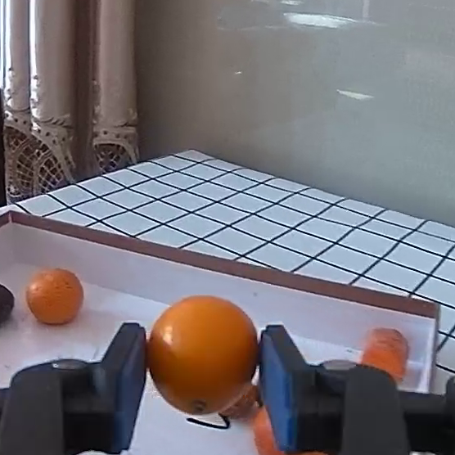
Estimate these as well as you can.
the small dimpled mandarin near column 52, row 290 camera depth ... 39.3cm
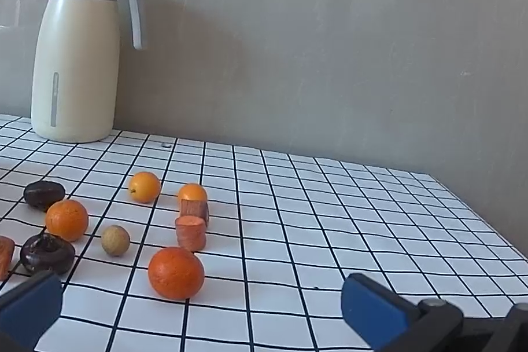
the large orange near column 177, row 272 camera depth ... 30.7cm
